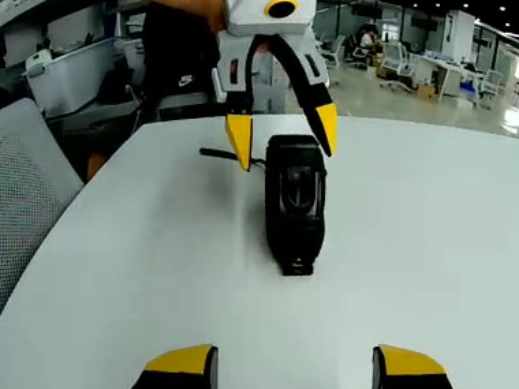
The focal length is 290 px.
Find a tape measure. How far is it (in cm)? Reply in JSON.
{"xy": [294, 199], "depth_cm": 21.5}
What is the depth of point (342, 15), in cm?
473.2
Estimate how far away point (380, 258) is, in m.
0.24
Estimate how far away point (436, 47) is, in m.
4.70
